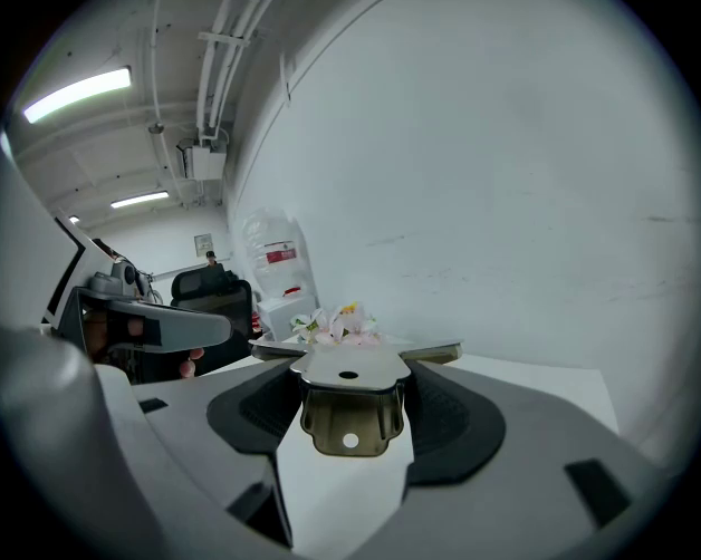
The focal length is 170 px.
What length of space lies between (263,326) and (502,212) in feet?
3.678

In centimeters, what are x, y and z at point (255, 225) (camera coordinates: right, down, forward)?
(-49.8, -28.2, 79.1)

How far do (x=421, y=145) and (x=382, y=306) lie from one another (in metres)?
0.515

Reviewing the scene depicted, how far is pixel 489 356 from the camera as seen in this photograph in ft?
1.147

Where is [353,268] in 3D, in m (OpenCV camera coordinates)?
(0.011, -0.047, 0.667)

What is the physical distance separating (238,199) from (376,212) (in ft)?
8.605

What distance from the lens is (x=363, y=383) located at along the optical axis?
8.2 centimetres

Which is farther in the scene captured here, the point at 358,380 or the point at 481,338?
the point at 481,338

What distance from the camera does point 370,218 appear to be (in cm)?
54.5

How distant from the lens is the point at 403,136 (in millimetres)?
377

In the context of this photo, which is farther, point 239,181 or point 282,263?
point 239,181

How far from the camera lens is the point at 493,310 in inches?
13.06

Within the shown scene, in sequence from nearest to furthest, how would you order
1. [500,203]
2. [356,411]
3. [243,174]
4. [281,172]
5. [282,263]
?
1. [356,411]
2. [500,203]
3. [282,263]
4. [281,172]
5. [243,174]

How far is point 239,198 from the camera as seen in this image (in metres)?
2.073

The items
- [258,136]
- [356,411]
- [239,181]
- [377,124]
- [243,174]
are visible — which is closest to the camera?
[356,411]

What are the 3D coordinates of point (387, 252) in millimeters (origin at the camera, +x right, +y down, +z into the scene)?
(119, -87, 528)

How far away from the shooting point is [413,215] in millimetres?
434

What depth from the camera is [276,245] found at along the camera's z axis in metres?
0.821

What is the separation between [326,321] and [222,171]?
11.593ft

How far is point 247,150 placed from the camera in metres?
1.502

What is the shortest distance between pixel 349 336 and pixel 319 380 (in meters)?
0.209

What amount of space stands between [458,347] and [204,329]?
0.211 metres

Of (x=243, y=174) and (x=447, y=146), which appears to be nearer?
(x=447, y=146)
